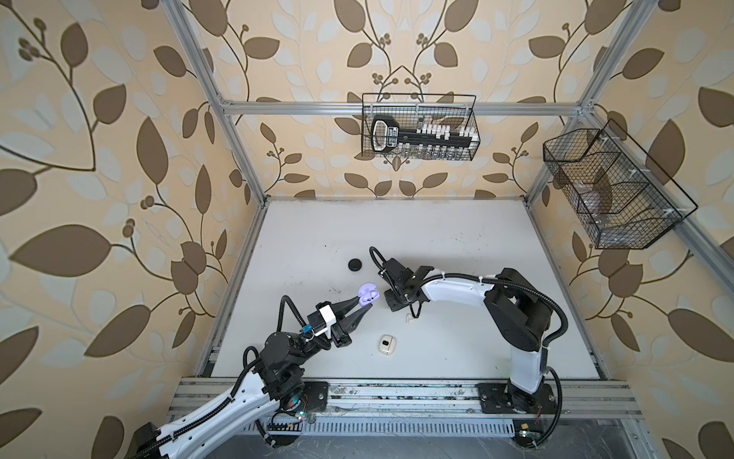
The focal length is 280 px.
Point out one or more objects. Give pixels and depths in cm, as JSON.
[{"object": "black round earbud case", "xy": [354, 264], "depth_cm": 101.0}, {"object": "black tool in basket", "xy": [386, 135], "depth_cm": 85.3}, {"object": "beige earbud case", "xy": [387, 345], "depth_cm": 81.9}]
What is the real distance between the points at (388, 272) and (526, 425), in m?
0.525
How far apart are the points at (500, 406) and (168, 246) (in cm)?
95.8
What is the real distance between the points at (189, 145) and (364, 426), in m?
0.910
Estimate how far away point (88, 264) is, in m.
0.545
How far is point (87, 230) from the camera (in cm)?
53.4
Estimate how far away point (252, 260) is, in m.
1.044
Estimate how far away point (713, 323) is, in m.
0.577
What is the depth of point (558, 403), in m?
0.701
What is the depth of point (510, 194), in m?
1.239
